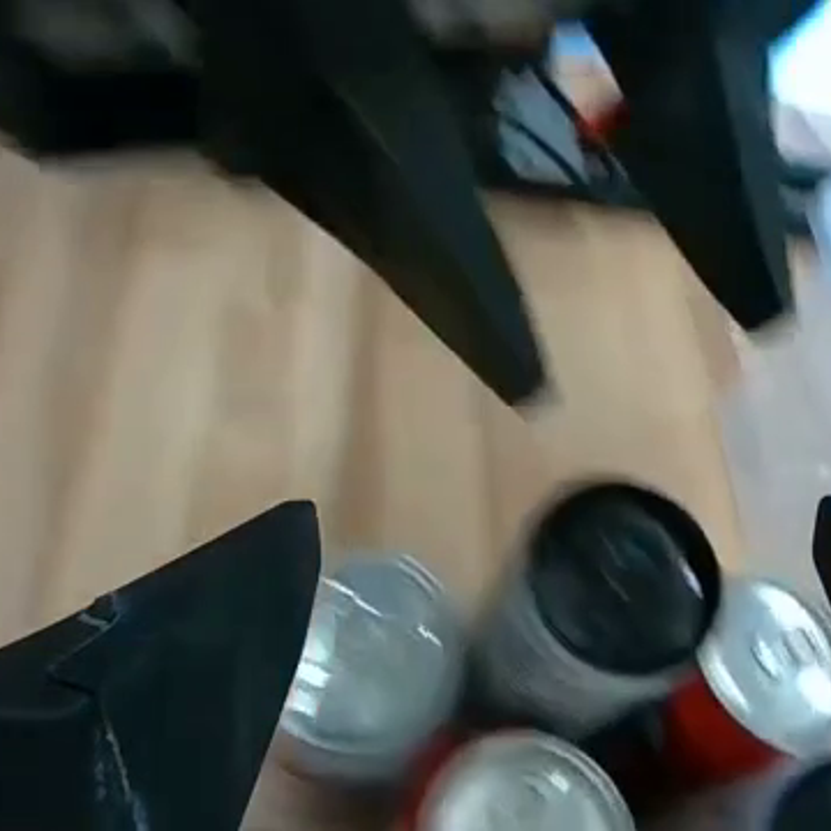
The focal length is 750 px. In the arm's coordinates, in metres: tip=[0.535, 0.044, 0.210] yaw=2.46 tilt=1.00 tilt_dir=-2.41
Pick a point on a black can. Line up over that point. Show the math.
Black can: at (603, 585)
Where the gripper would land: (451, 728)
Error right in the picture ≈ 0.032 m
Error up in the picture ≈ 0.029 m
Picture right, in the arm's axes = (cos(yaw), sin(yaw)) = (cos(2.46), sin(2.46)) = (-0.777, 0.630)
Picture up, in the arm's axes = (-sin(yaw), cos(yaw)) = (-0.630, -0.777)
Move = error right · picture right + error up · picture up = 0.032 · (-0.777, 0.630) + 0.029 · (-0.630, -0.777) = (-0.043, -0.002) m
Target = tip + move = (0.535, 0.044) + (-0.043, -0.002) = (0.492, 0.042) m
Length of the move = √((-0.043)² + (-0.002)²) = 0.043 m
Lined up before the move (within 0.02 m)? 0.043 ≥ 0.02, so no
